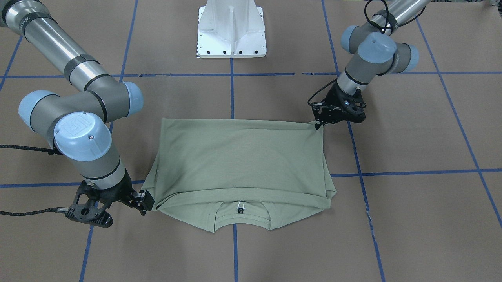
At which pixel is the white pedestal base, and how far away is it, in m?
(226, 28), 0.976 m
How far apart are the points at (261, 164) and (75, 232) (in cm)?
55.8
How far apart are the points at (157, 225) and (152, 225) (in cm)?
1.4
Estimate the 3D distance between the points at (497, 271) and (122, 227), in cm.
105.1
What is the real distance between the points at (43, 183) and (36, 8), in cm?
48.2
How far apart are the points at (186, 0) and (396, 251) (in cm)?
120.0
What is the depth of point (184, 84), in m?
0.972
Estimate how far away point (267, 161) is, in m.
0.854
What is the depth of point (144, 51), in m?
1.022
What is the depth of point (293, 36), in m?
1.092
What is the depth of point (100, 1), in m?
1.123
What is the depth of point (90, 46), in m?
1.025
